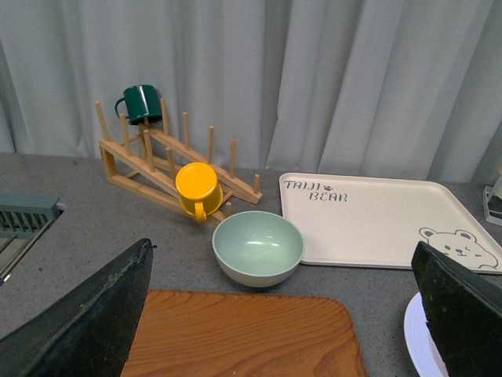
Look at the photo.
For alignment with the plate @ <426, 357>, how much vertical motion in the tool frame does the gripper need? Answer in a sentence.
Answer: In the eye-in-hand camera, the up/down gap between the gripper's aim and the plate @ <426, 357> is 27.1 centimeters down.
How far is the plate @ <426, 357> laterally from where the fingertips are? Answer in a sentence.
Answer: Measured sideways from the fingers, the position of the plate @ <426, 357> is 19.0 centimeters to the right.
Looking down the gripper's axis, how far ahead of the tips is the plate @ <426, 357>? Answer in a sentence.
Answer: Depth-wise, along the approach, the plate @ <426, 357> lies in front of the fingers by 13.3 centimeters.
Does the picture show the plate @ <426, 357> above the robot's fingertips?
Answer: No.
